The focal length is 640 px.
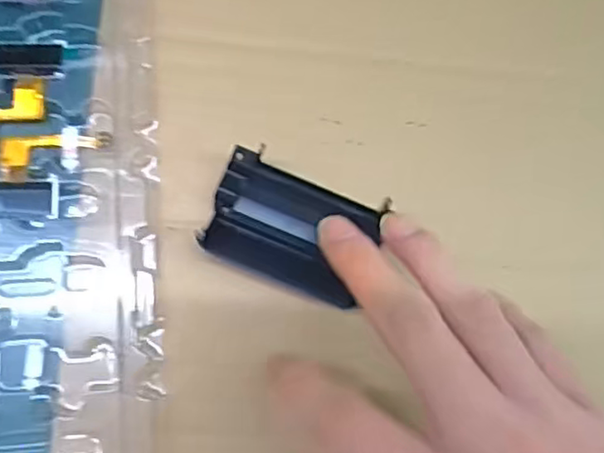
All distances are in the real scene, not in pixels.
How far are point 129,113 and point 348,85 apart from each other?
0.098m

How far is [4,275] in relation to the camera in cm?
25.6

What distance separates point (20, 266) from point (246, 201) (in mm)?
94

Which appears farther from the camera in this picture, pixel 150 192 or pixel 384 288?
pixel 150 192

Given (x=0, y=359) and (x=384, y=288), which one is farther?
(x=0, y=359)

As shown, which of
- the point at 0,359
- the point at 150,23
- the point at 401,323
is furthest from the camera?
the point at 150,23

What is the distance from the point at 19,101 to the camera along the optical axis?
10.41 inches

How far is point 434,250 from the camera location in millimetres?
228

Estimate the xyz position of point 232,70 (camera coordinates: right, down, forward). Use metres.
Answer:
(-0.031, -0.070, 0.288)

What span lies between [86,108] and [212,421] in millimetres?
140

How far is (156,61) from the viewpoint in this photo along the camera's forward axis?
0.921 feet

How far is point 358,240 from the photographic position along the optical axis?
0.231 m

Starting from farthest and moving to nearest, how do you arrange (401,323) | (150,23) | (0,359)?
(150,23) → (0,359) → (401,323)

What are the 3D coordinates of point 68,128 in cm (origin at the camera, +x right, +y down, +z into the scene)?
(-9.7, -4.1, 26.7)

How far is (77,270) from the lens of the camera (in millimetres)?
261

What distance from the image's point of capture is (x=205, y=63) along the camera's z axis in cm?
28.6

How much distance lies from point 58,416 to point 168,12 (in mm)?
177

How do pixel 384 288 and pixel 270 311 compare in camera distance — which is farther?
pixel 270 311

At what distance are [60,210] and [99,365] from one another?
0.213 ft

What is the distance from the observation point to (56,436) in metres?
0.250

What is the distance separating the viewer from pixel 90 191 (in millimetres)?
267

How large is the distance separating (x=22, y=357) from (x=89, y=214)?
0.062 metres

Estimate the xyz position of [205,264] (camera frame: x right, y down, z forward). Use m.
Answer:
(-0.041, 0.016, 0.269)
